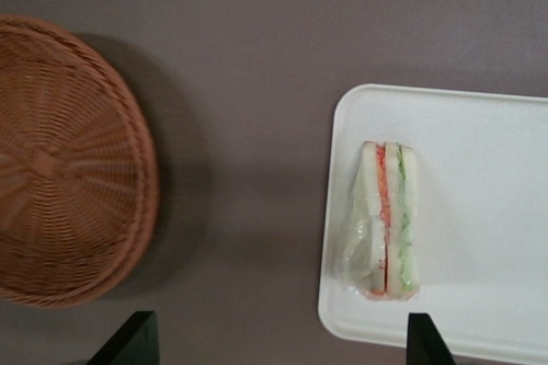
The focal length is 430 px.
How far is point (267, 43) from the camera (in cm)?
41.0
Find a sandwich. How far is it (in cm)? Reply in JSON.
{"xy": [387, 221], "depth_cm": 37.2}
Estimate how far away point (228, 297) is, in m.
0.470
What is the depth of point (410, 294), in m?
0.341
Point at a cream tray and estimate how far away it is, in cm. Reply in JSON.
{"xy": [545, 230], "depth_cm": 40.4}
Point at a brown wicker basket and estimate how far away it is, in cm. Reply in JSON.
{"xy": [46, 158], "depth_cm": 45.6}
